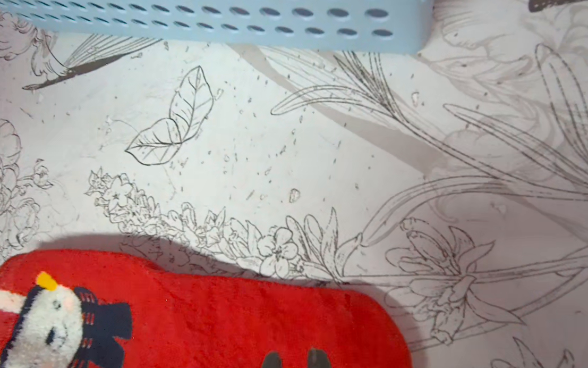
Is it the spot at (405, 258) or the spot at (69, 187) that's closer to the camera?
the spot at (405, 258)
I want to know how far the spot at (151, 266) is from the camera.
7.2 inches
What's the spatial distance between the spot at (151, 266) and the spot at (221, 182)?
2.1 inches
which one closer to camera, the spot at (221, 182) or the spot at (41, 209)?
the spot at (221, 182)
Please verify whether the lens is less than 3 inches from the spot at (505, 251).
no
